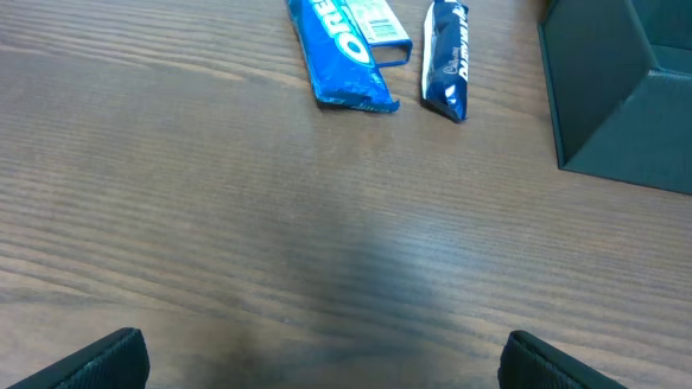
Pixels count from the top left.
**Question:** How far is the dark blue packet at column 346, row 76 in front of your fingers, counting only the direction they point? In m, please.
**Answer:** 0.196

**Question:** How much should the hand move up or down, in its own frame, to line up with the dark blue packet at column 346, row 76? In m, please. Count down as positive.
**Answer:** -0.042

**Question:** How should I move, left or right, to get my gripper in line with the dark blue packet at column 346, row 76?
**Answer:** right

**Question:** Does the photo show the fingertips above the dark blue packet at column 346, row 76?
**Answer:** no

